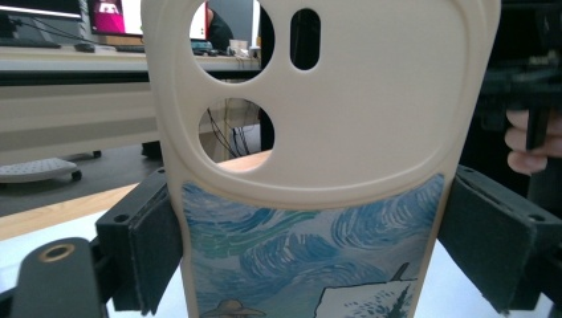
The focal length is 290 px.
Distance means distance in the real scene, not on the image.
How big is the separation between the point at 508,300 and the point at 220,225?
68mm

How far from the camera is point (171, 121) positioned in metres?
0.062

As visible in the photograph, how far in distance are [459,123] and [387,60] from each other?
2.3cm

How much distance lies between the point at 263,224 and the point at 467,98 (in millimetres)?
55

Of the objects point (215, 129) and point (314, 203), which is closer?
point (314, 203)

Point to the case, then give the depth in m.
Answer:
(318,166), 0.068 m

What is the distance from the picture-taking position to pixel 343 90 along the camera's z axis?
0.205 ft

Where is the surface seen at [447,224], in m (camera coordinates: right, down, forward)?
(0.045, 0.018, 0.078)

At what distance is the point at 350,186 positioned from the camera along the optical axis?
69 mm

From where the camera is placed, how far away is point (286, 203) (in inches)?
2.73

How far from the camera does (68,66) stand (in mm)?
1100

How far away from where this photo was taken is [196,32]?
1.696 metres

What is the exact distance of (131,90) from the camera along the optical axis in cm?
131.5

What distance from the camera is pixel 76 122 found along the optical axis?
4.012ft

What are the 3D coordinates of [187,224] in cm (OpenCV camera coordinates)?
(-2.4, 1.7, 7.2)

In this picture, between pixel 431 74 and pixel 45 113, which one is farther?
pixel 45 113

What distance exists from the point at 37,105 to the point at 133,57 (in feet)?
1.330
